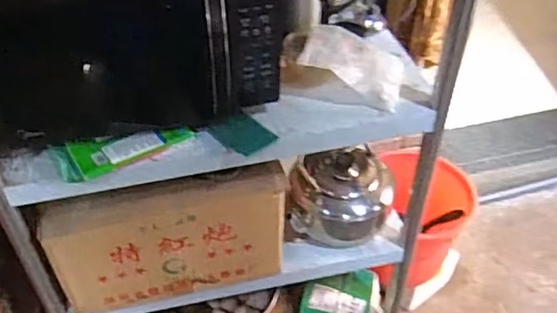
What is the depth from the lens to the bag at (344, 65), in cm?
101.9
